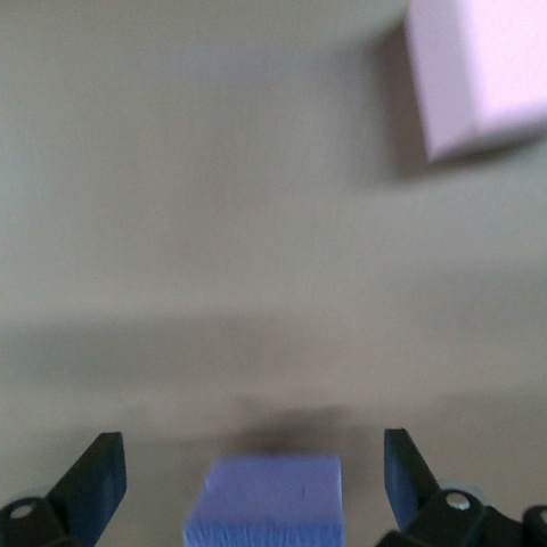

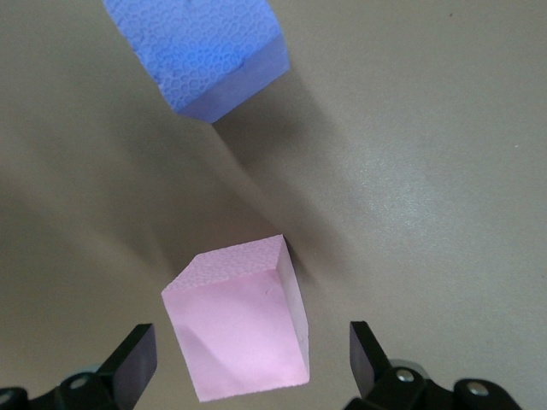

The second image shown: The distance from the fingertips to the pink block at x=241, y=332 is one centimetre.
